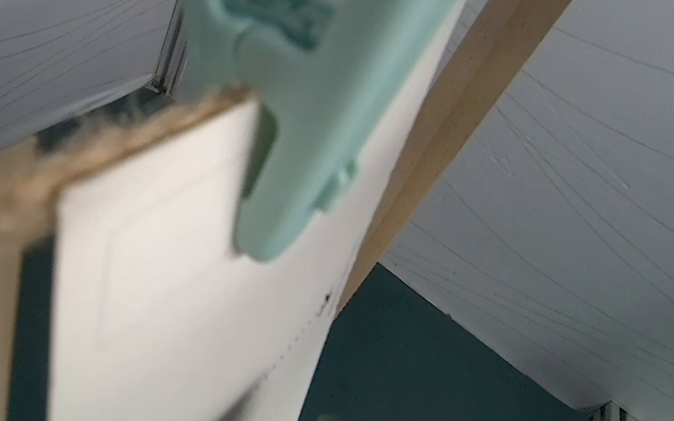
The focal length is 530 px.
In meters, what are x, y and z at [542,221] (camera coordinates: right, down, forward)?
(0.229, 0.008, 0.714)

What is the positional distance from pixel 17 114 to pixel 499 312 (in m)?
0.66

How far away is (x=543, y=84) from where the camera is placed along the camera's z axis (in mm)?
646

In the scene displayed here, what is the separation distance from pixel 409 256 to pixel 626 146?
280mm

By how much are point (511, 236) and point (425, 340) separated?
165 mm

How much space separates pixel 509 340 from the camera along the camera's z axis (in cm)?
80.2

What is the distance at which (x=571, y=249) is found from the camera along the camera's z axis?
0.72 m

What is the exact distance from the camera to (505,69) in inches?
10.11

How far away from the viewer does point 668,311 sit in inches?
27.82

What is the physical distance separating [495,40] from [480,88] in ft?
0.07

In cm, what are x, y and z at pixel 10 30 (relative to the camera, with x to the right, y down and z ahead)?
(-33.4, -17.5, 46.8)

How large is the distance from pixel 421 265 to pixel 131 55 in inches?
19.60

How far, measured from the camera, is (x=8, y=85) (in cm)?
51.1

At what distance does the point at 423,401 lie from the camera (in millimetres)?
626

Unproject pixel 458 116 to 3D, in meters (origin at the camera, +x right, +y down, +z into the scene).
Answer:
(0.054, -0.043, 0.275)

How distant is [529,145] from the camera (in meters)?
0.68

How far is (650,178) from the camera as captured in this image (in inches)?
25.64
